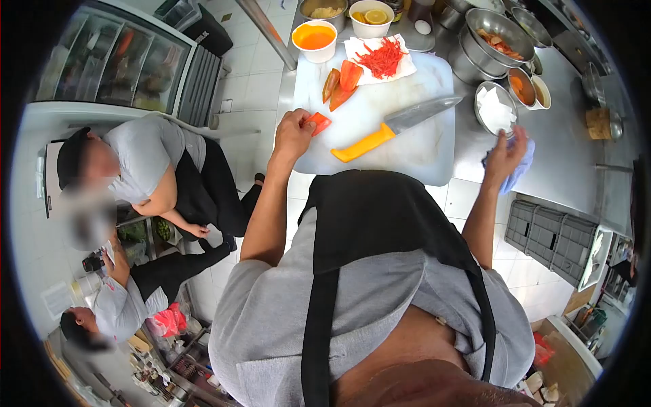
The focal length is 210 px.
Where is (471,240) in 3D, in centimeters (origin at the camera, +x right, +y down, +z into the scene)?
(29.5, 7.2, 35.8)

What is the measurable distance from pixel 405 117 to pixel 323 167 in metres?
0.223

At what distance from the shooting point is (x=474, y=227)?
35.5 cm

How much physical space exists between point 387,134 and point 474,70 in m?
0.329

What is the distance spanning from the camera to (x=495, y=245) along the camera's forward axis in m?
1.277

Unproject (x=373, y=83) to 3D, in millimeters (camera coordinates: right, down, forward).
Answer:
(101, -282, 412)

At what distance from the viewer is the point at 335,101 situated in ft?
1.404

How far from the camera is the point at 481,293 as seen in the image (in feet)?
0.540

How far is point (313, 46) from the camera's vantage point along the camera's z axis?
0.380m

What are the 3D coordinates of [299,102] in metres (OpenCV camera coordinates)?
(-0.070, -0.240, 0.439)

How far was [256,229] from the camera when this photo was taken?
0.370m

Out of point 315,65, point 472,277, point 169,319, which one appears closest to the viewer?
point 472,277

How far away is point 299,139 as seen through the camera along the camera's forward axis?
378 mm

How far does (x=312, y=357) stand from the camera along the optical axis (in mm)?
131

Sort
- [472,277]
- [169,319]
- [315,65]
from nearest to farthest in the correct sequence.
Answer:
[472,277], [315,65], [169,319]

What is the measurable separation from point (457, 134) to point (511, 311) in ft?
1.457

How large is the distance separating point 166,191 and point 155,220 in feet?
3.633

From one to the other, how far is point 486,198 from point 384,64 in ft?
1.215

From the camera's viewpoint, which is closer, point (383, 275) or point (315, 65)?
point (383, 275)

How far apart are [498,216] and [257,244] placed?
1694mm

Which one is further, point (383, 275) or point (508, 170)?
point (508, 170)

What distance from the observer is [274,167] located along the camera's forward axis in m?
0.377

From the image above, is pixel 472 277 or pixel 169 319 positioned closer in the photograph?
pixel 472 277
